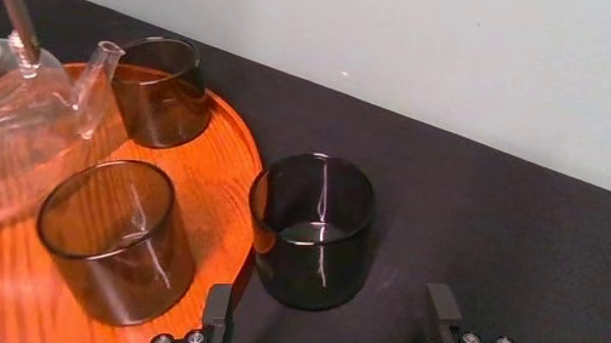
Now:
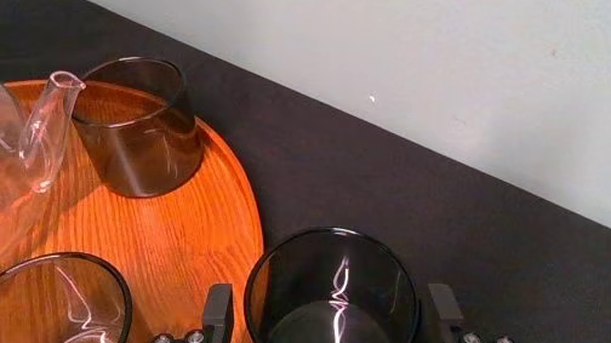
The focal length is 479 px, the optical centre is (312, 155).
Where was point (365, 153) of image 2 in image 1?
[341, 115]
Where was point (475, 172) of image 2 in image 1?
[429, 127]
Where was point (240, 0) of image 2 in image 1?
out of view
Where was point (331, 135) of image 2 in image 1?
[313, 103]
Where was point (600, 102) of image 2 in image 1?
[514, 60]
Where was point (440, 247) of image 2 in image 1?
[400, 177]
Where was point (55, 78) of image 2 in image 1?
[102, 45]
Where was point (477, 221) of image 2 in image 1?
[428, 159]
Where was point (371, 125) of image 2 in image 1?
[346, 95]
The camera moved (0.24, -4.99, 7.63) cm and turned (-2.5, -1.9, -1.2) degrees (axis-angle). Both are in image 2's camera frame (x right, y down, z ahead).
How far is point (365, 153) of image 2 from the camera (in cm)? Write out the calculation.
In image 1: (341, 115)
Lens distortion: small
Without the rotation = (341, 115) rotated by (2.5, 1.9, 1.2) degrees = (358, 95)
Disparity in y = 95 - 153 = -58 px
Pixels from centre = 95 - 155 = -60 px
Depth = (focal length · move down - pixels from centre · move ahead) / disparity = (479 · (-4.99) - (-60) · 7.63) / (-58) = (-2390.21 - (-457.8)) / (-58) = -1932.41 / (-58) = 33.3 cm
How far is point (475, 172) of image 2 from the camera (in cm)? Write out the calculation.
In image 1: (429, 127)
Lens distortion: small
Without the rotation = (429, 127) rotated by (2.5, 1.9, 1.2) degrees = (447, 108)
Disparity in y = 108 - 172 = -64 px
Pixels from centre = 108 - 155 = -47 px
Depth = (focal length · move down - pixels from centre · move ahead) / disparity = (479 · (-4.99) - (-47) · 7.63) / (-64) = (-2390.21 - (-358.61)) / (-64) = -2031.6 / (-64) = 31.7 cm
